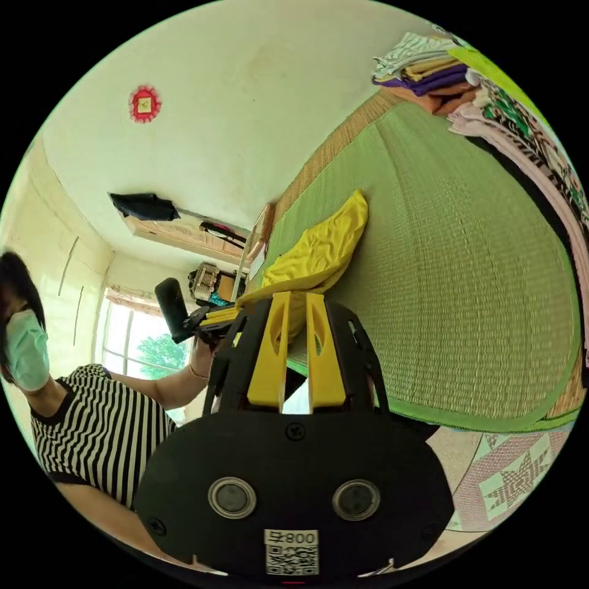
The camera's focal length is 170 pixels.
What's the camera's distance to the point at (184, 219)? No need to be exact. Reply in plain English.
The point at (184, 219) sits 1.8m from the camera.
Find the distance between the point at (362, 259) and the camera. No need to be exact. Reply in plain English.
The point at (362, 259) appears at a camera distance of 0.4m.
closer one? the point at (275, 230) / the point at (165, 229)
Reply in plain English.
Comparing how far the point at (275, 230) and the point at (165, 229) are from the camera, the nearer is the point at (275, 230).
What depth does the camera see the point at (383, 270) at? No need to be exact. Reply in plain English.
Seen from the camera, the point at (383, 270) lies at a depth of 0.4m.
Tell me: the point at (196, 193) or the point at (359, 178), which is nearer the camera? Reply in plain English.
From the camera's viewpoint, the closer of the point at (196, 193) and the point at (359, 178) is the point at (359, 178).
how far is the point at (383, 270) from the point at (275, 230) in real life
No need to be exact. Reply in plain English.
The distance of the point at (275, 230) from the point at (383, 270) is about 1.1m.
